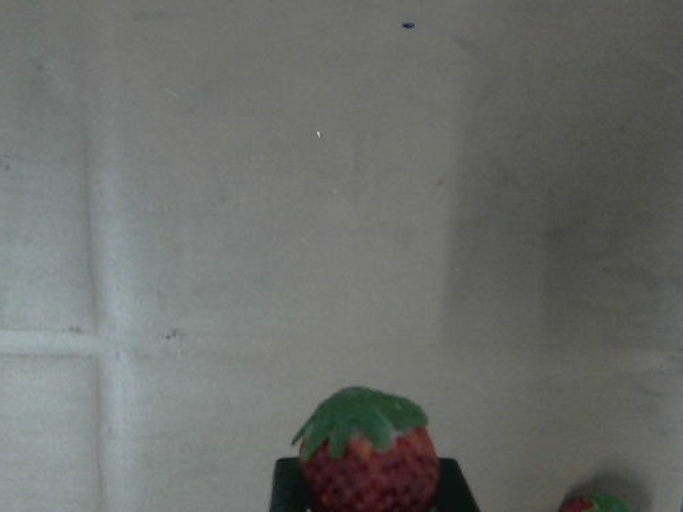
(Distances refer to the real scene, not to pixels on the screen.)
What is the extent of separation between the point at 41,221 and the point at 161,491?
0.116 metres

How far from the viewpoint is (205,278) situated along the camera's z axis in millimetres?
236

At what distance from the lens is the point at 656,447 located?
0.836 feet

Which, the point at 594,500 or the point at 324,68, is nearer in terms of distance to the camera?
the point at 324,68

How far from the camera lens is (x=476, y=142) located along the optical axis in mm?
231

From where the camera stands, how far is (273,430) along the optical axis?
247mm

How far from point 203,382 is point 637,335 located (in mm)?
169

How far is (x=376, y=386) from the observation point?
246 mm

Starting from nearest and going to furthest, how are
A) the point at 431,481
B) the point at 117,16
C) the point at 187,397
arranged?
the point at 431,481 < the point at 117,16 < the point at 187,397

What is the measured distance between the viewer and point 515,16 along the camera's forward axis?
0.734 ft

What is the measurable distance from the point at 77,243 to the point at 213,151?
0.062m

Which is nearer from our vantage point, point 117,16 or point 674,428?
point 117,16

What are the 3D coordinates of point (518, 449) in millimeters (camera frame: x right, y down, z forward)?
(71, 77, 253)

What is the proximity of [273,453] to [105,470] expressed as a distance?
6.8cm

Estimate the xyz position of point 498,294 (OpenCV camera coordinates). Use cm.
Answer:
(5.9, 1.5, 24.1)

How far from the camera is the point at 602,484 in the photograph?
257mm

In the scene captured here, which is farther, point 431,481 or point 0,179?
point 0,179

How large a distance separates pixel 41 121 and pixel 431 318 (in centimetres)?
16.1

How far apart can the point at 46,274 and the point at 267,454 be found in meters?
0.110

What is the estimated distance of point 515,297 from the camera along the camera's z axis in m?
0.242

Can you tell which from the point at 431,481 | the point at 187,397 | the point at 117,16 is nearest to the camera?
the point at 431,481

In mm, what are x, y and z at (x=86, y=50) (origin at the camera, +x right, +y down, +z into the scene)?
(-90, -72, 220)

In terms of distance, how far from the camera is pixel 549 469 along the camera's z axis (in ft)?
0.837
